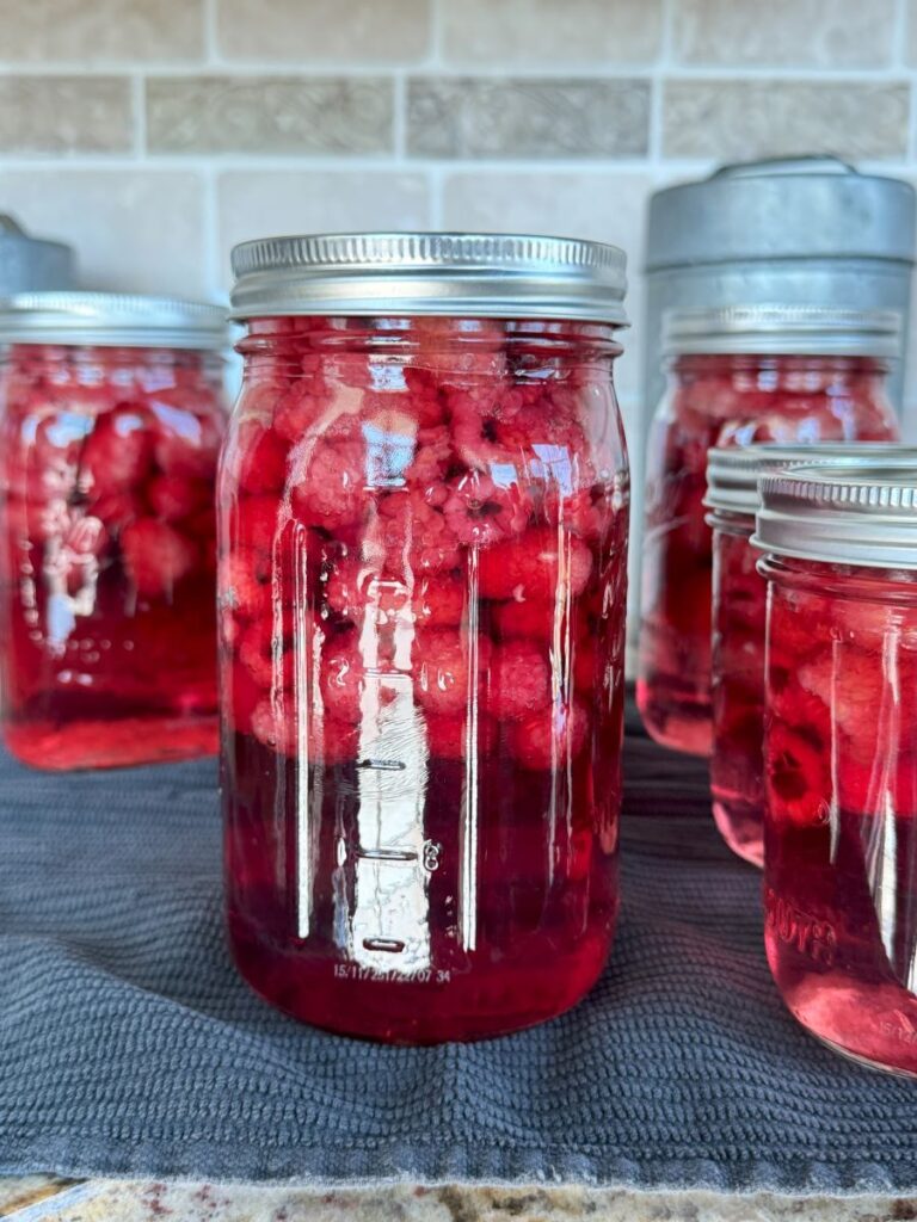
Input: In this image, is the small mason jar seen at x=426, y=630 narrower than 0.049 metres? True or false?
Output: False
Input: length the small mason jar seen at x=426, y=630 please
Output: 0.18 metres
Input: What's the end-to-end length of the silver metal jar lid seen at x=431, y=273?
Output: 0.08 metres
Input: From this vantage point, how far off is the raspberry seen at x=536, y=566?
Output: 0.41 metres
